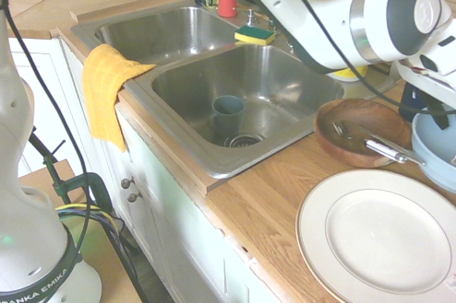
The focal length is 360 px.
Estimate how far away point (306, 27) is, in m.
0.48
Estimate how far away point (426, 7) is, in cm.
42.1
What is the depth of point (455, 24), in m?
0.49
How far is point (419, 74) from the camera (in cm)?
57.4
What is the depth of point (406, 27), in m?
0.40
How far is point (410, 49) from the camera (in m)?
0.42
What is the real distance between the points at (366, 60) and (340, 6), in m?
0.07
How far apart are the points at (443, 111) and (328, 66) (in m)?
0.27
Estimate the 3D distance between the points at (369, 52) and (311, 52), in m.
0.08
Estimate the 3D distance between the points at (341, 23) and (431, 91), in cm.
22.5
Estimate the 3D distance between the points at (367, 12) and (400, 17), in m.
0.04
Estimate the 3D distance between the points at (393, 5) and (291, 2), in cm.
12.3
